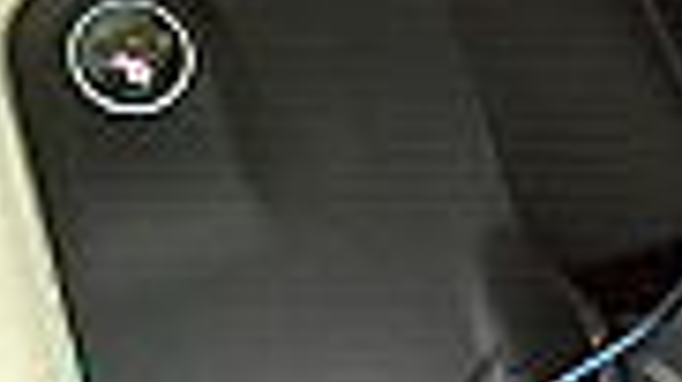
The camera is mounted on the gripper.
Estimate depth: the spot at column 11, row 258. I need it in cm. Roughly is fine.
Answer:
60 centimetres
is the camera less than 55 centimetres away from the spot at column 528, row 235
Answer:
Yes
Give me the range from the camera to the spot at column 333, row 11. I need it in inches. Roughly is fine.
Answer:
14 inches
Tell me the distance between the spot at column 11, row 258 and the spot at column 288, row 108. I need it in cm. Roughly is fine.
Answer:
36 centimetres
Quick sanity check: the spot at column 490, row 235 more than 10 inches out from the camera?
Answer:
Yes
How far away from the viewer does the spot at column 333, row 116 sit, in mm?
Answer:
356 millimetres
